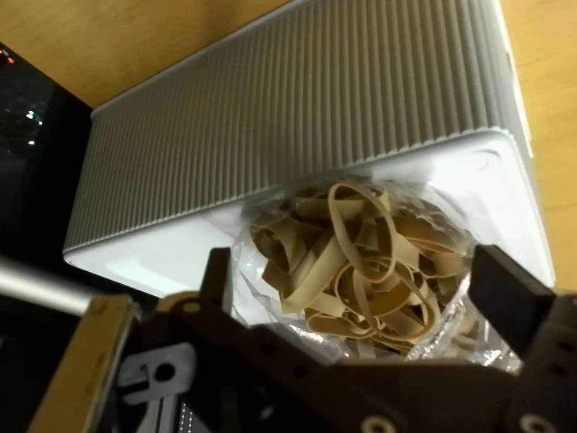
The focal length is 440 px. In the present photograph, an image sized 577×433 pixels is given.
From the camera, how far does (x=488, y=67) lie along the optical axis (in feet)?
0.739

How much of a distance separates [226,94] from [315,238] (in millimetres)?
143

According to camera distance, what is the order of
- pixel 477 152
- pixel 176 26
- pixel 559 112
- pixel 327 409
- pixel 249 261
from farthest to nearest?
pixel 559 112 > pixel 176 26 > pixel 249 261 > pixel 477 152 > pixel 327 409

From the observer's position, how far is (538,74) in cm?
38.5

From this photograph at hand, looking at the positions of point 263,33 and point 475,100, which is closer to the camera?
point 475,100

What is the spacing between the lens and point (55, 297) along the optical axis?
0.463 m

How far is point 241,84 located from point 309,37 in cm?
5.9

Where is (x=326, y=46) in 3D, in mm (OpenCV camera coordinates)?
(25, -112, 292)

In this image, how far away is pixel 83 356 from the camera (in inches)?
3.68

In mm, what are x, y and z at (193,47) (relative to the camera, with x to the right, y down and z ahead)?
(-80, -143, 370)

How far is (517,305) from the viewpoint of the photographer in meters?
0.133

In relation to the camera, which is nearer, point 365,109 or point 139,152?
point 365,109

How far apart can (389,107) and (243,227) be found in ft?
0.401

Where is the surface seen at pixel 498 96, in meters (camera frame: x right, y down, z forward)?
(0.102, -0.059, 0.219)

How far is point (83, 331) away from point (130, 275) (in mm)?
324

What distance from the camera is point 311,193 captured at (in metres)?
0.256

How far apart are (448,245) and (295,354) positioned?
7.22 inches

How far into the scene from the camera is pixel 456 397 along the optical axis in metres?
0.086

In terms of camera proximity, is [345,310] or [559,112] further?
[559,112]

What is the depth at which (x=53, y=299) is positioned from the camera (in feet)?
1.515

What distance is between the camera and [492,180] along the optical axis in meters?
0.243

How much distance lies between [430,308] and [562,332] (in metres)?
0.180

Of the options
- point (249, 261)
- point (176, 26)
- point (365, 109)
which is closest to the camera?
point (365, 109)
